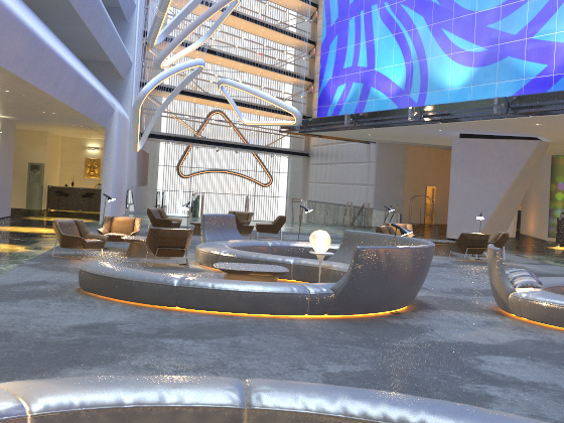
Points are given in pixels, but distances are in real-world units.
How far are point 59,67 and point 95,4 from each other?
6.30 m

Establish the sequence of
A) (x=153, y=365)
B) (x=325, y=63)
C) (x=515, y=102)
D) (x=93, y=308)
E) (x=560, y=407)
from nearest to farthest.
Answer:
(x=560, y=407)
(x=153, y=365)
(x=93, y=308)
(x=515, y=102)
(x=325, y=63)

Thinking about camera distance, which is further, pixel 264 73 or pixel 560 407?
pixel 264 73

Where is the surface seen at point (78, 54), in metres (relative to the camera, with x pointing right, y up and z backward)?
(-8.67, 6.66, -37.34)

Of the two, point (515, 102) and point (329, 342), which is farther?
point (515, 102)

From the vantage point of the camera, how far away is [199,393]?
18.7 feet

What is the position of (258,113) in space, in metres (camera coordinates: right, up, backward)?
(-1.55, 6.40, -57.88)

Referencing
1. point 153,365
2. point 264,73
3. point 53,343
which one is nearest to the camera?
point 153,365

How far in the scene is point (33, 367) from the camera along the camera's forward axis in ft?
25.9

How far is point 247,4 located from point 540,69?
28404mm

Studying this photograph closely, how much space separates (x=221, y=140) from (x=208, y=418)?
1825 inches

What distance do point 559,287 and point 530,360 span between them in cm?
551

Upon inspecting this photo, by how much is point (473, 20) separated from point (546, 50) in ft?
13.7

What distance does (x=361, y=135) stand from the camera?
41038 millimetres

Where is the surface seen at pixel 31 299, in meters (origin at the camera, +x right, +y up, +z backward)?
(-3.37, -1.19, -11.93)

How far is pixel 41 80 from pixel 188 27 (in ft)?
42.5

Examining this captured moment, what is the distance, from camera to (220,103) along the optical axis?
5186cm

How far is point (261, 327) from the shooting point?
1087 cm

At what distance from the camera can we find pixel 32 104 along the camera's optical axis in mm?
22855

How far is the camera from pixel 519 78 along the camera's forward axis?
1134 inches

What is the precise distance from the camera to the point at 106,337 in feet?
31.3

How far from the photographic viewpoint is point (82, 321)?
1044 cm

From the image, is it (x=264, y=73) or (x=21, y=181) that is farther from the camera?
(x=264, y=73)
